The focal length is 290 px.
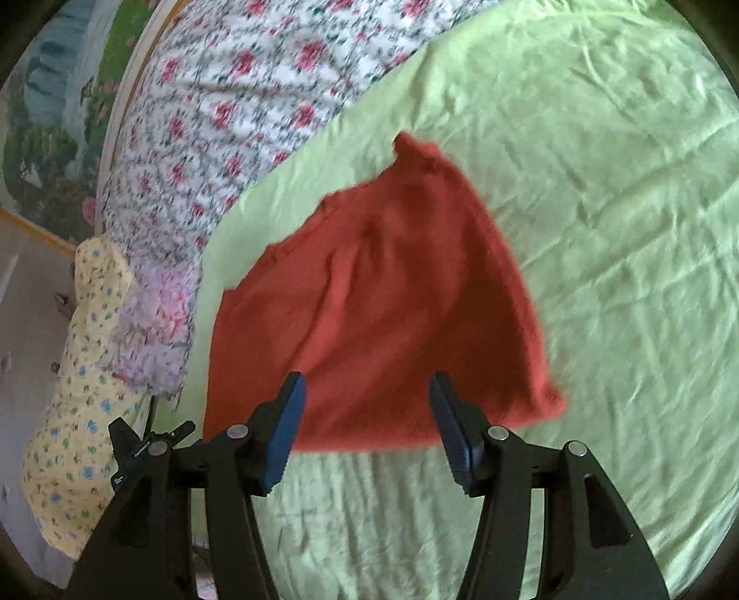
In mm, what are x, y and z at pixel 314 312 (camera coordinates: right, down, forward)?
(-59, 10, 305)

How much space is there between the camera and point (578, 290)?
0.439ft

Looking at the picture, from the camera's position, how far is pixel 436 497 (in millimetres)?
146

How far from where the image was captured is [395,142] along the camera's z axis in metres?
0.259

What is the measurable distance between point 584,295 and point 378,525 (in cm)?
21.4

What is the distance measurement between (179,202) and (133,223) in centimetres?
19.0

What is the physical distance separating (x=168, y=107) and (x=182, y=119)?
0.038 meters

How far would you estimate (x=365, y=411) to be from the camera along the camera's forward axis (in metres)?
0.216

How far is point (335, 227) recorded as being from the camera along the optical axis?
0.328 metres

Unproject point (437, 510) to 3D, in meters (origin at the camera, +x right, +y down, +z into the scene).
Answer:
(0.043, 0.131, 0.141)

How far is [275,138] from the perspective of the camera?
1.326ft

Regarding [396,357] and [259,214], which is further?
[259,214]

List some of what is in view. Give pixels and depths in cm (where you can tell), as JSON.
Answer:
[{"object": "small rust-red knit garment", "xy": [384, 314], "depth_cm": 23.6}, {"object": "pale pink cloth", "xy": [157, 332], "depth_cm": 56.5}, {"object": "light green bed sheet", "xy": [624, 207]}, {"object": "floral rose-patterned cover", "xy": [222, 115], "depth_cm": 34.0}, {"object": "yellow flowered cushion", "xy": [79, 369]}]

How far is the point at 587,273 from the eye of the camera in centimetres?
13.2

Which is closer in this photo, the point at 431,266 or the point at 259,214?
the point at 431,266

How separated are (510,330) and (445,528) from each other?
129 mm

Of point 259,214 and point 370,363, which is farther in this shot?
point 259,214

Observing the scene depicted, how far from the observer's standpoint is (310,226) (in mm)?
362
